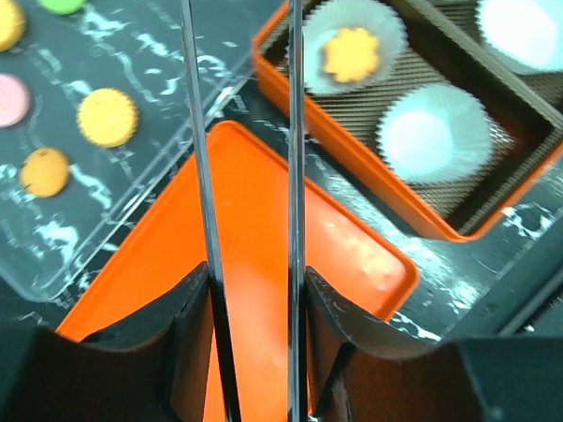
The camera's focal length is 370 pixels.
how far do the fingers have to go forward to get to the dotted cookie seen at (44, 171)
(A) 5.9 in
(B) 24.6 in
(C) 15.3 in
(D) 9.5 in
A
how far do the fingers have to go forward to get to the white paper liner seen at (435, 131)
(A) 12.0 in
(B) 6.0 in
B
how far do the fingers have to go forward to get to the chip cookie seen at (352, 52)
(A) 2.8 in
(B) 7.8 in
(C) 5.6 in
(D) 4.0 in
B
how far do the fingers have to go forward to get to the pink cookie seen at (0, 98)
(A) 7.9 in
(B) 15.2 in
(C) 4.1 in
A
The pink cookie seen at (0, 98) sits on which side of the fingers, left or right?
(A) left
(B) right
A
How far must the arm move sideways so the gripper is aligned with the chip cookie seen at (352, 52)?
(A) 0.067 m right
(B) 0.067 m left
A
